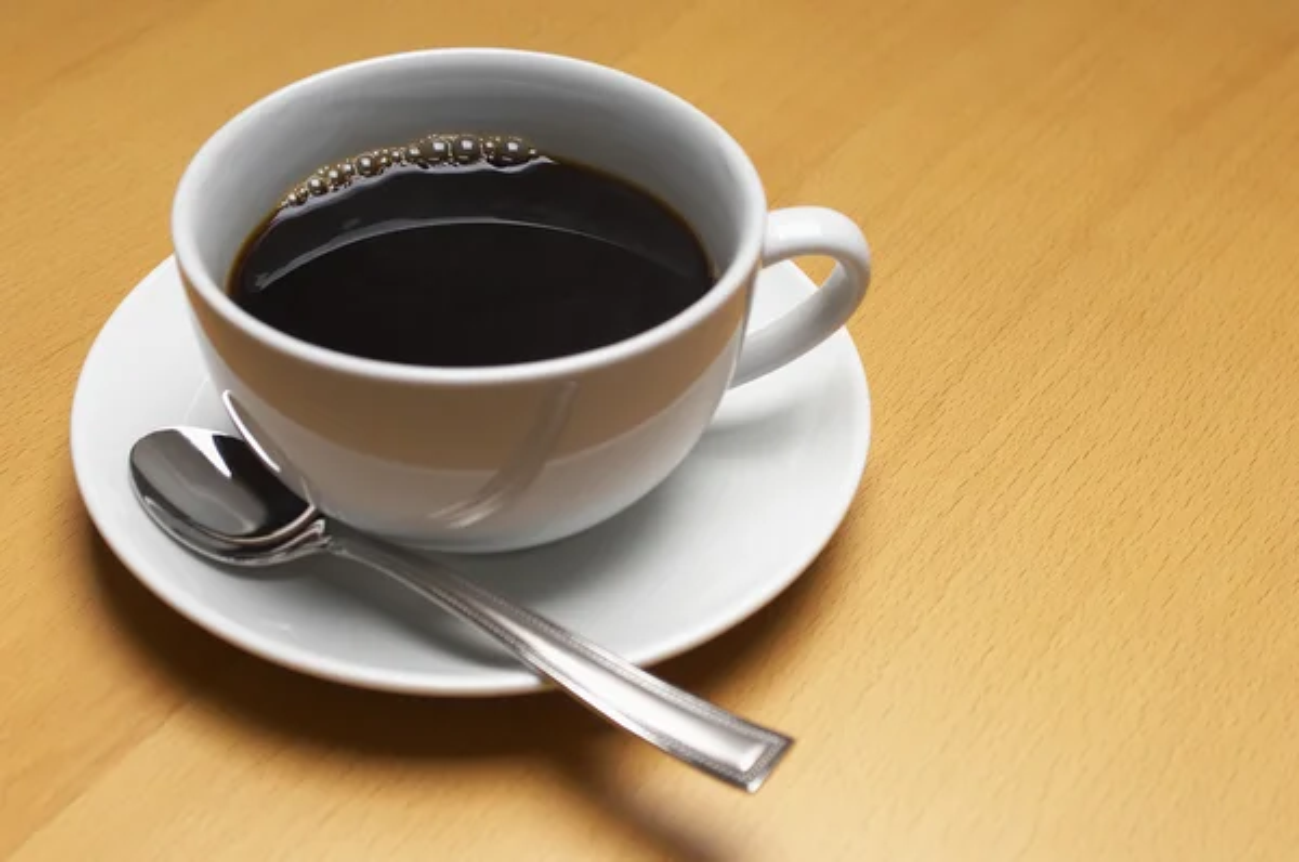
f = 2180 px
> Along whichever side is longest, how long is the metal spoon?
Estimated 126 mm.
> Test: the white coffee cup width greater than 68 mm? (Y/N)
Y.
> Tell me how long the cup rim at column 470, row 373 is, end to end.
It's about 96 mm long.
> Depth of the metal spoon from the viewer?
It's about 389 mm away.
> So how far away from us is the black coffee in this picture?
I'd estimate 409 mm.
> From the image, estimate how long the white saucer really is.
I'd guess 134 mm.
